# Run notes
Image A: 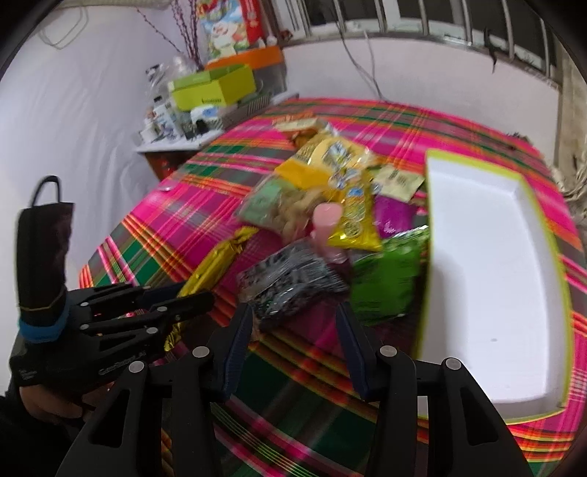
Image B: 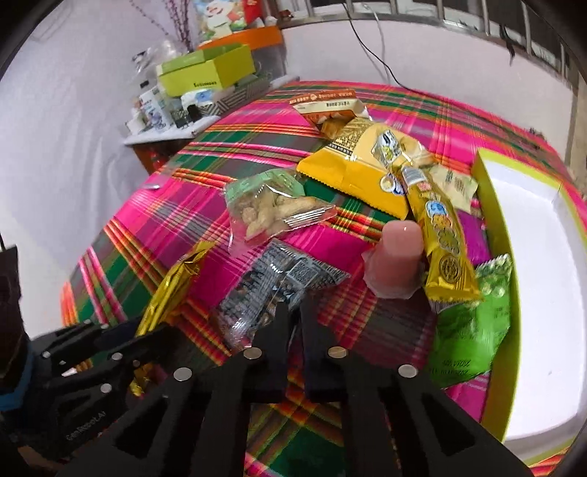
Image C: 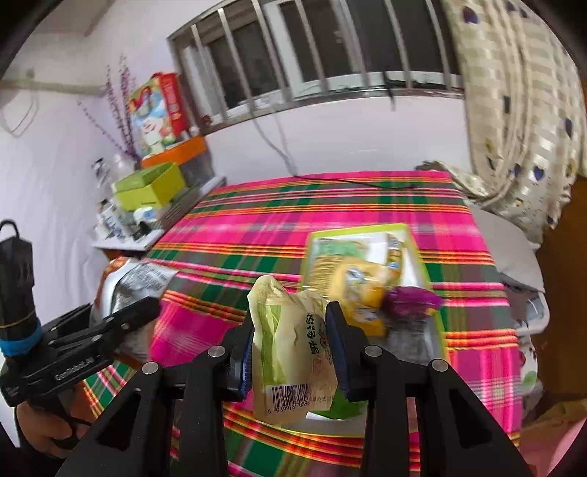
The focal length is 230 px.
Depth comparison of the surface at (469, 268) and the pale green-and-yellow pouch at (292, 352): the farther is the surface at (469, 268).
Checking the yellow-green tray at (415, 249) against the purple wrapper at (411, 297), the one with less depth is the purple wrapper.
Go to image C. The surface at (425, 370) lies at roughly 6.4 cm from the camera.
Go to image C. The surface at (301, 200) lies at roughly 52.6 cm from the camera.
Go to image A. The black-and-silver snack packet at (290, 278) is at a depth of 16.9 cm.
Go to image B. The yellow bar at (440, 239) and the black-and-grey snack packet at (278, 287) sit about 9.5 cm from each other.
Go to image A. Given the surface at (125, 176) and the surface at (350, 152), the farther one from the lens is the surface at (125, 176).
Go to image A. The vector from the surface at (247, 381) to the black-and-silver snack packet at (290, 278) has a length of 8.6 cm.
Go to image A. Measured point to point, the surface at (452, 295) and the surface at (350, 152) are 18.3 cm apart.
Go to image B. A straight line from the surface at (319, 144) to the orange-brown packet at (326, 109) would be 7.4 cm long.
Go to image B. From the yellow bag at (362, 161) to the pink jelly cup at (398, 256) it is 8.6 cm.
